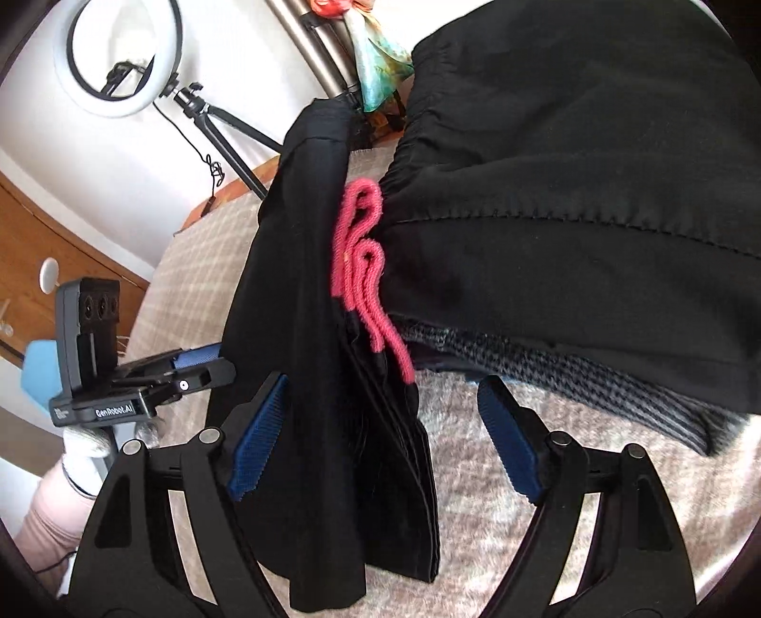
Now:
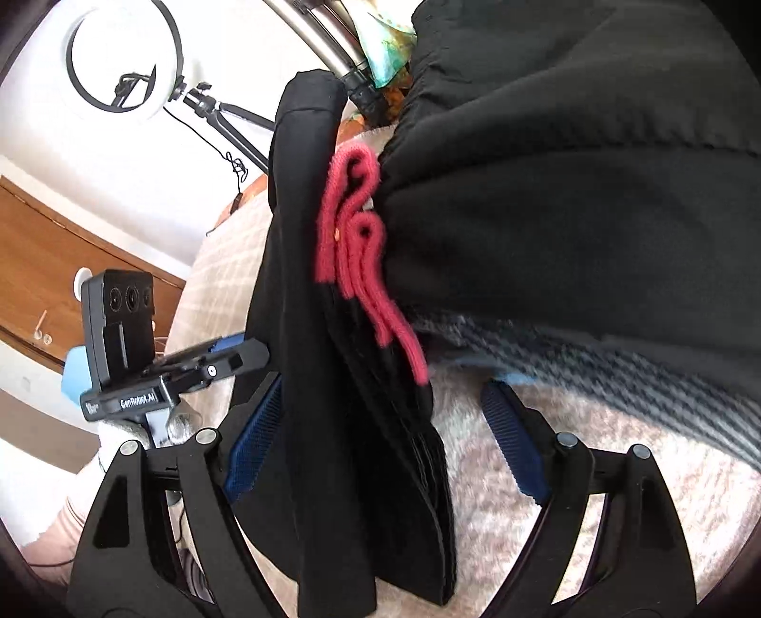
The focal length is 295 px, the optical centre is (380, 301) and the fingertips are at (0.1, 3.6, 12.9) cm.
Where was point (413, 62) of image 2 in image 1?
[406, 96]
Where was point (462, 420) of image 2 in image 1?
[435, 418]
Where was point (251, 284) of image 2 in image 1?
[227, 290]
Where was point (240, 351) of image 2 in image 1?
[209, 368]
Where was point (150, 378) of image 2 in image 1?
[126, 390]
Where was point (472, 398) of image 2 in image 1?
[444, 397]
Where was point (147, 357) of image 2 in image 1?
[112, 362]
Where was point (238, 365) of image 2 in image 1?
[207, 381]
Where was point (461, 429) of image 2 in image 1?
[434, 425]
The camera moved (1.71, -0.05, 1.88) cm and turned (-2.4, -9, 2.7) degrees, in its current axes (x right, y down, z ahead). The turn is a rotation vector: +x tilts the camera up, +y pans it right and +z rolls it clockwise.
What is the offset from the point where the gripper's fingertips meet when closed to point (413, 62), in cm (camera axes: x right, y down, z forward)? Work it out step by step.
Match in image 1: (406, 96)
Lens distortion: too large to triangulate
Depth ≈ 12.1 cm
Right of the camera ≈ 1.8 cm
Down from the camera ≈ -13.1 cm
Offset = (right, down, depth) - fingertips = (1.8, -13.1, 12.1) - (0.1, 3.6, 12.9) = (1.7, -16.7, -0.8) cm
Between the fingers? no
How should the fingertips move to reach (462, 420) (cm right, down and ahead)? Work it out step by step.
Match in image 1: (435, 418)
Lens distortion: too large to triangulate
Depth ≈ 11.7 cm
Right of the camera ≈ 3.6 cm
Down from the camera ≈ 5.2 cm
Offset = (right, down, depth) - fingertips = (3.6, 5.2, 11.7) - (0.1, 3.6, 12.9) = (3.5, 1.6, -1.2) cm
Between the fingers? maybe
